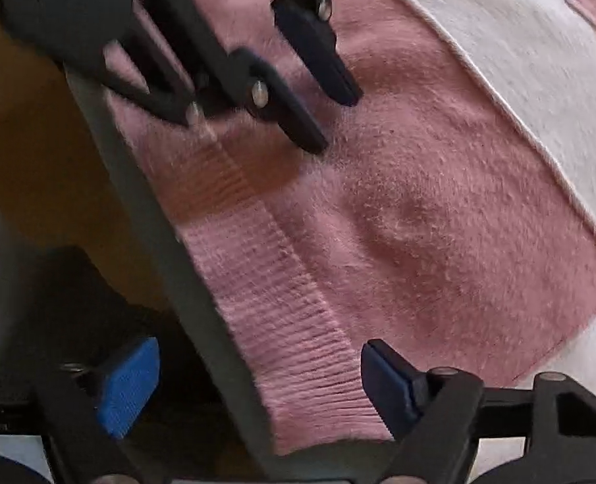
1. Say the depth of the spot at <255, 371>.
approximately 191 millimetres
2. Verify: the spot at <578, 179> has smaller depth from the camera than the spot at <377, 3>.
yes
3. Is the spot at <521, 75> more distant from the camera than 100 millimetres?
yes
4. What distance separates the spot at <502, 294> from the camera?
approximately 195 millimetres
